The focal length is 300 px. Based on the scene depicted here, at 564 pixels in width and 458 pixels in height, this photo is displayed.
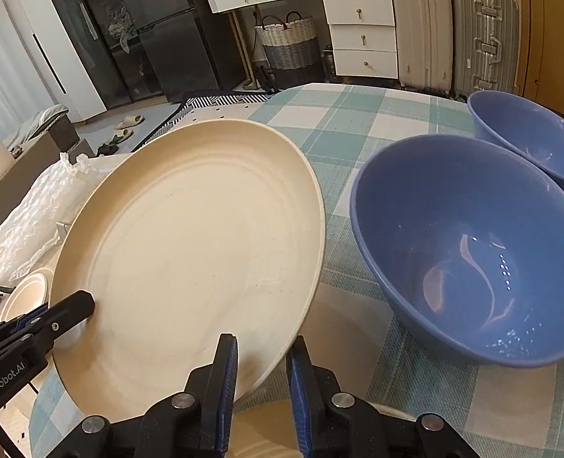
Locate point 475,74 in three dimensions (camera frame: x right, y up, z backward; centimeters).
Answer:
(116.0, 96.9, -131.6)

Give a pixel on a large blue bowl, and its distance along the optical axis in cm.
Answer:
(483, 257), 21.4 cm

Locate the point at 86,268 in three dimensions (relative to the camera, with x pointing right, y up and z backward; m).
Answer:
(-0.154, -0.026, -0.197)

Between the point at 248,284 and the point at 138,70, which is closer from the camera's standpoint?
the point at 248,284

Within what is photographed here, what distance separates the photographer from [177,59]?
6.334ft

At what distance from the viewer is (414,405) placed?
16.1cm

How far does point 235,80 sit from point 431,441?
2484 millimetres

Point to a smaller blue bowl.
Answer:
(536, 141)

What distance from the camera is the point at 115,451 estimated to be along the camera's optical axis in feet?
0.168

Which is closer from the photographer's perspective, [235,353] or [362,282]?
[235,353]

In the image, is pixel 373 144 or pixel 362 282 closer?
pixel 362 282

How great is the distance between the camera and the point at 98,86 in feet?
7.924

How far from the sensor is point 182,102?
216.4 centimetres

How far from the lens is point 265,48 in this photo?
179.9 centimetres

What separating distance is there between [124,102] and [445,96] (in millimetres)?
2834

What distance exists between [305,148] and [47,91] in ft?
12.628

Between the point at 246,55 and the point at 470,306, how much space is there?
2348 mm

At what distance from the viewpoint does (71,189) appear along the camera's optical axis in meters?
0.553

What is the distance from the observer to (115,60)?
7.010 feet
